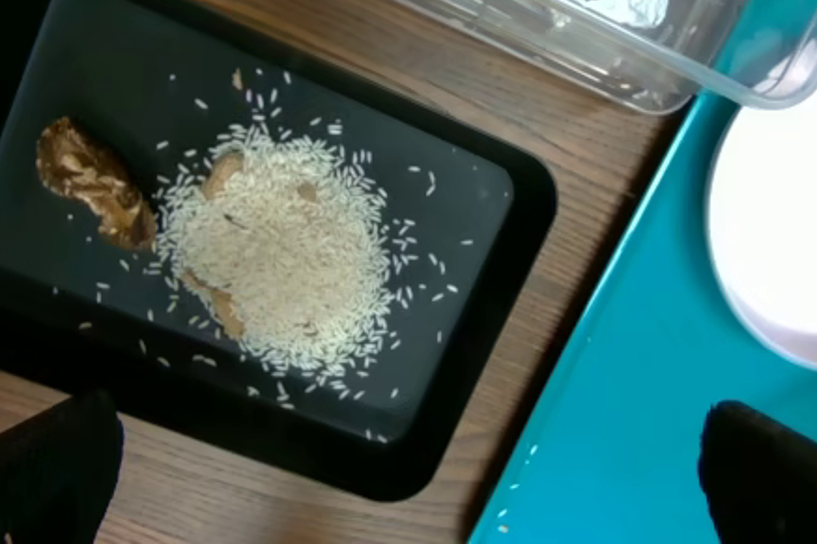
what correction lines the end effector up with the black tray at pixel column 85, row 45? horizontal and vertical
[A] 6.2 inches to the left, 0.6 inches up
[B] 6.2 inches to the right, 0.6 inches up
A
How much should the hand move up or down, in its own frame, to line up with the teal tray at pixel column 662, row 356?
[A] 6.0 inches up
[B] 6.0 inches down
B
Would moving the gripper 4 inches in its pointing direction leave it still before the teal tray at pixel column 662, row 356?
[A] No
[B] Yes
B
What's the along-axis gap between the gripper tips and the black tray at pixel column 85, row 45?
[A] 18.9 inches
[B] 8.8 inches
B
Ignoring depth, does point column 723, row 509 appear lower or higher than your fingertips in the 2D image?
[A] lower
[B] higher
A
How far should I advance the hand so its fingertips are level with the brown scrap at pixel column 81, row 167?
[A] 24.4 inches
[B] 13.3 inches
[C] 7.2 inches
C
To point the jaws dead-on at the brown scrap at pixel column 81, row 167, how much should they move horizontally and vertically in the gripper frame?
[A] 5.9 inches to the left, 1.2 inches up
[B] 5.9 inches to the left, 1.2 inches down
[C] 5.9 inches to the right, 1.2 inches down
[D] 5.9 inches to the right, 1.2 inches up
B
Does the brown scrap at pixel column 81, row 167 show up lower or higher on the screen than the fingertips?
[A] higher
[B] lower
A
